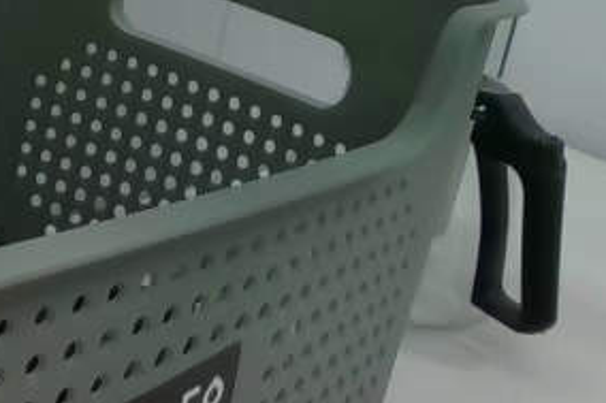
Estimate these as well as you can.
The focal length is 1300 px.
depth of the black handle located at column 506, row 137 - 59.6 cm
